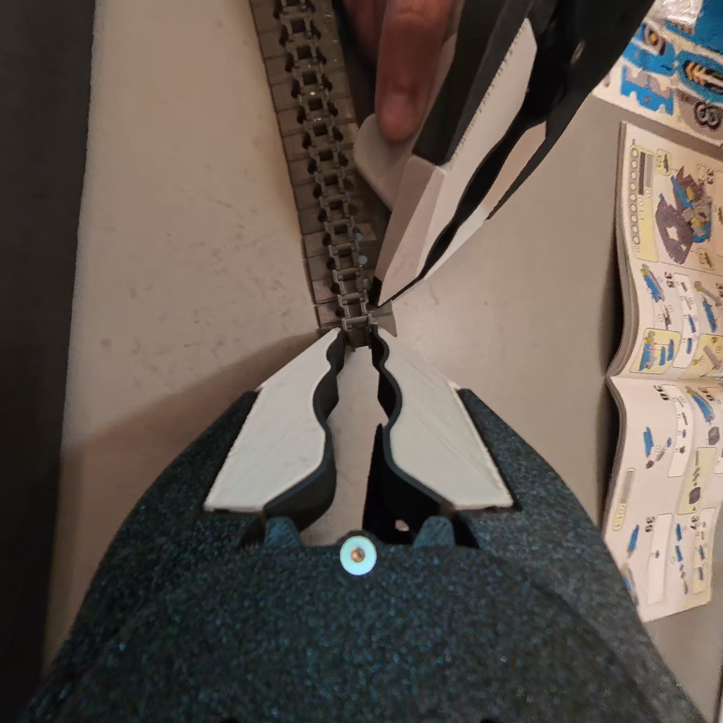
The distance between the camera and the sticker sheet located at 673,78 comes out to 23.5 cm.
The distance between the camera and the open instruction booklet located at 665,391 comes out to 22.6 cm.
The distance between the camera and the spot at 347,73 comes out to 16.1 cm.
